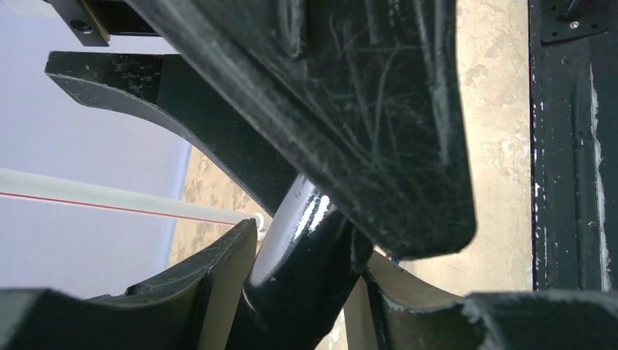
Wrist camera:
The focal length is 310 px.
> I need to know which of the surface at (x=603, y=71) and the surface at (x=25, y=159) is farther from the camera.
the surface at (x=25, y=159)
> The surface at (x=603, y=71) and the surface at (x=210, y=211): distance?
~55.1 cm
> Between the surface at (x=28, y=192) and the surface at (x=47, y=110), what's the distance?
~38.1 cm
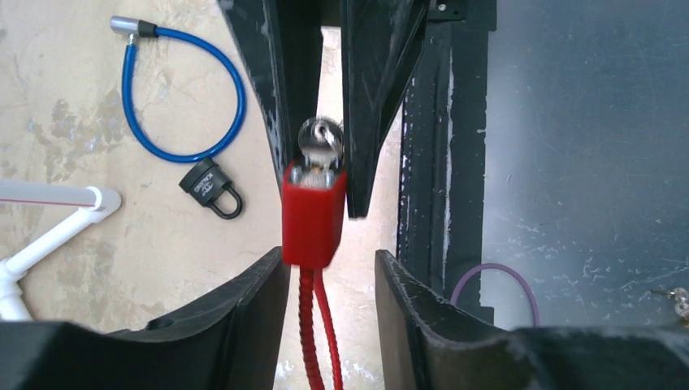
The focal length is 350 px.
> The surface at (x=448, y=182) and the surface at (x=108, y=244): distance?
~49.2 cm
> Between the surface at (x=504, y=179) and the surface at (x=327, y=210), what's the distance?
~42.2 cm
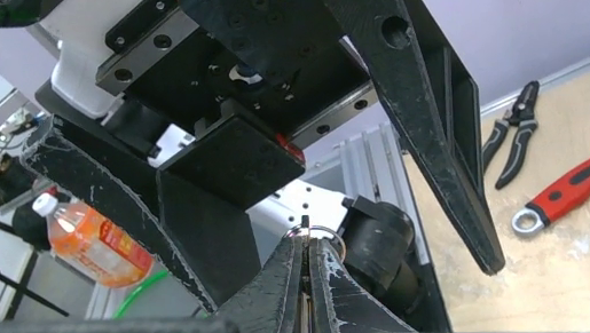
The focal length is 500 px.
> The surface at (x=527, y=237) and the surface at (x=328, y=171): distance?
~32.7 cm
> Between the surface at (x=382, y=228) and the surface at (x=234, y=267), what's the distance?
~28.0 cm
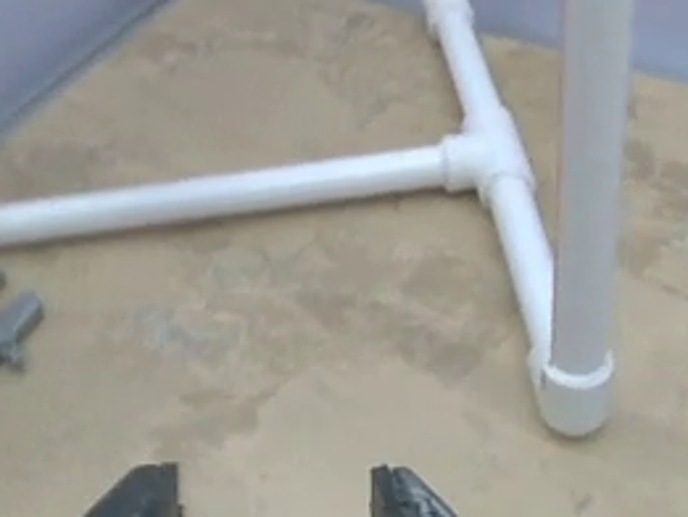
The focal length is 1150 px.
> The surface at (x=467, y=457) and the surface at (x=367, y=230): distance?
~17.7 cm
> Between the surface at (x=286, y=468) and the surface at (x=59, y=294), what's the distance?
~19.6 cm
